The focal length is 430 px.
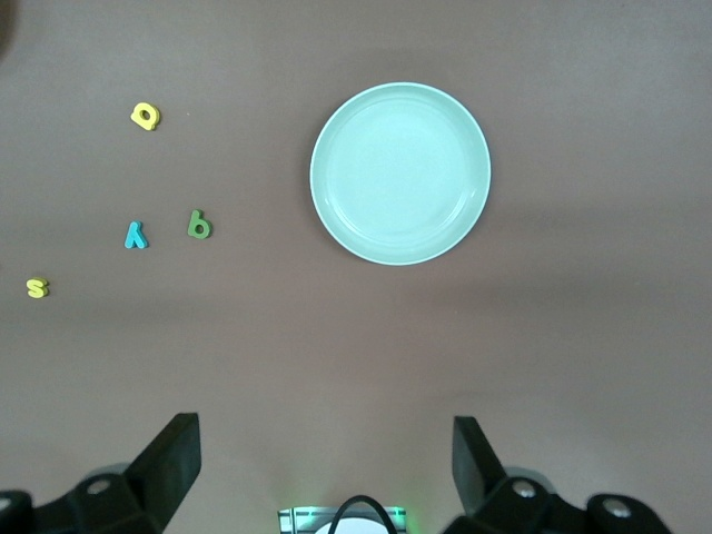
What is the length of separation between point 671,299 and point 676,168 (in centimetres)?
16.9

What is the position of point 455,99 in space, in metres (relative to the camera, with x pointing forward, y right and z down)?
(0.470, 0.106, -0.186)

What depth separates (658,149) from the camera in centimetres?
48.8

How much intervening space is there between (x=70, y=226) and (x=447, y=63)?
0.477 metres

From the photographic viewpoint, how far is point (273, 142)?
484 mm

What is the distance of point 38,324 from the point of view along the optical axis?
0.557m

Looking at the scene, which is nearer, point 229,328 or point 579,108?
point 579,108

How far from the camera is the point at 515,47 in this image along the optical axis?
45.4 cm

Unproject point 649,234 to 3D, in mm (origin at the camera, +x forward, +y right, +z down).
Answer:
(520, 354, -42)

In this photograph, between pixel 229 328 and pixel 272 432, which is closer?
pixel 229 328

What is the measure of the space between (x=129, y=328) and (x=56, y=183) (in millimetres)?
197

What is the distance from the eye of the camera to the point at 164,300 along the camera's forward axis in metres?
0.547

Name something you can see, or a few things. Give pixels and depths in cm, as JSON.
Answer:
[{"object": "dark green looped letter", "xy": [200, 225], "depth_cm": 51.5}, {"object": "green plate", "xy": [399, 172], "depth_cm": 49.1}]

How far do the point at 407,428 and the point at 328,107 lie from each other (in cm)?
44.2

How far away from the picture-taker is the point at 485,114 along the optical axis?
0.475 m

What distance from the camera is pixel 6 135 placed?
48.1 cm

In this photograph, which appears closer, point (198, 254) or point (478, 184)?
point (478, 184)

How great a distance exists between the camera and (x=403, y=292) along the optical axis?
54.4 cm
